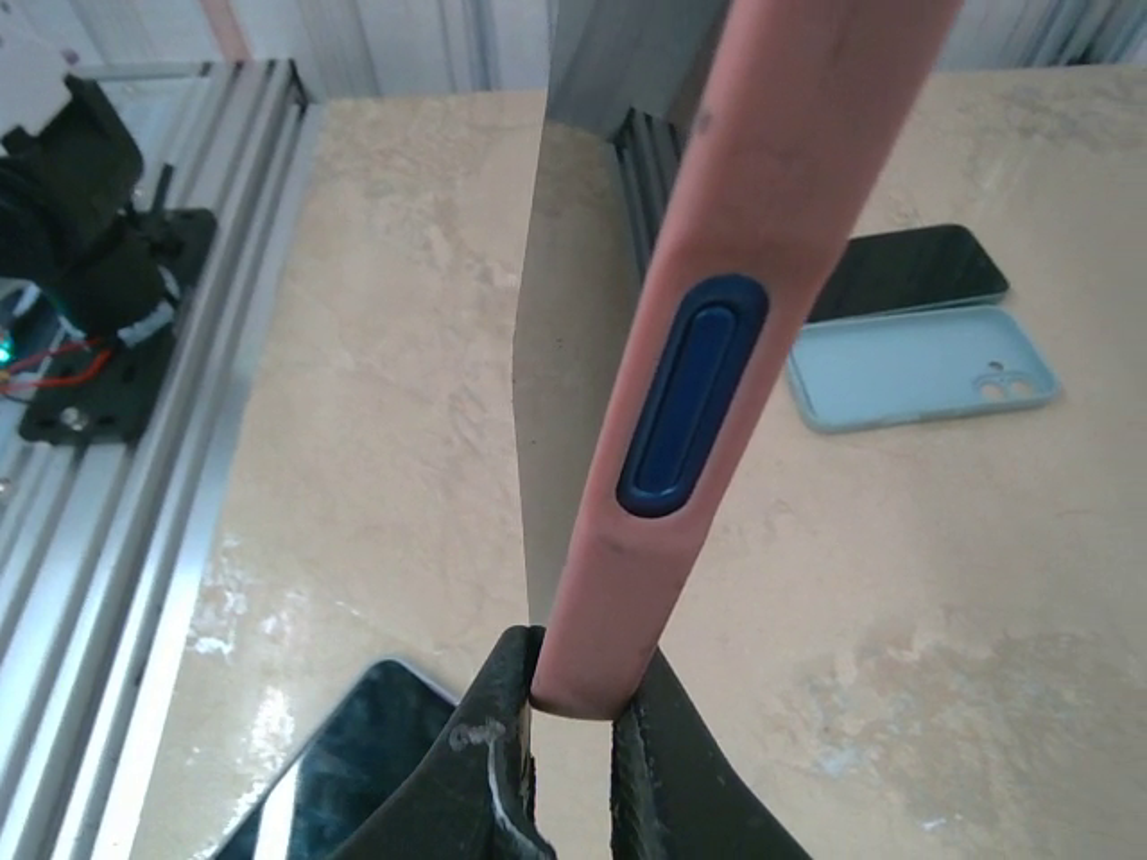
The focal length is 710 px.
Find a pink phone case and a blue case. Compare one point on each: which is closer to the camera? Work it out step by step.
Pink phone case: at (814, 79), depth: about 4.3 cm
Blue case: at (866, 371), depth: about 42.1 cm
Comparison: 4.3 < 42.1
Closer: pink phone case
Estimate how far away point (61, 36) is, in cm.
62.2
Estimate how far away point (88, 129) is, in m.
0.365
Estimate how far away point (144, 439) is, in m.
0.412
